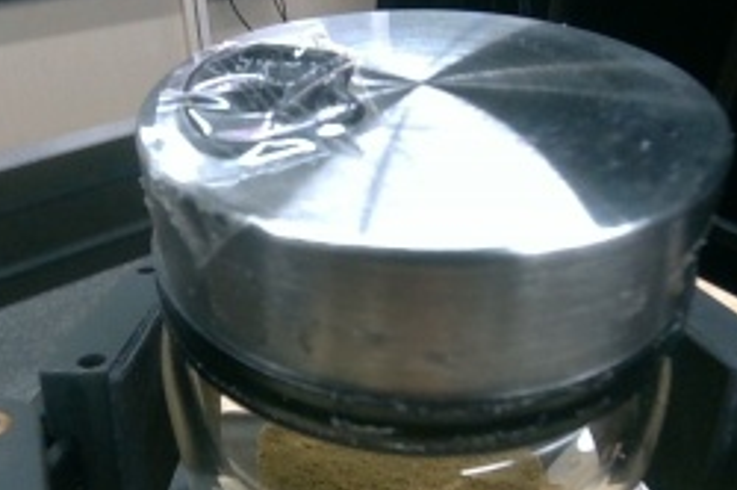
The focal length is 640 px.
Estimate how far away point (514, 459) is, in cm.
6.2
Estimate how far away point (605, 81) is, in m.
0.07
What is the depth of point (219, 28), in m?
1.60
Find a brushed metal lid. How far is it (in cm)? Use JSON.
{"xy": [434, 175], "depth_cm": 5.8}
